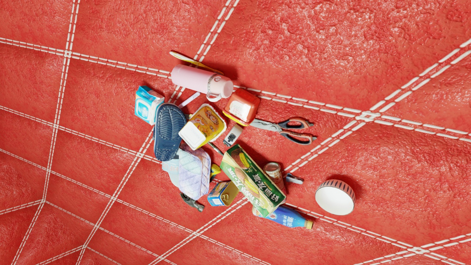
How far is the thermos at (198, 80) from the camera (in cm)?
98.9
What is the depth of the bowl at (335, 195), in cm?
101.9
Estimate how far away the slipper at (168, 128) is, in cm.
120.1
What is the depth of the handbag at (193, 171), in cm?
126.8
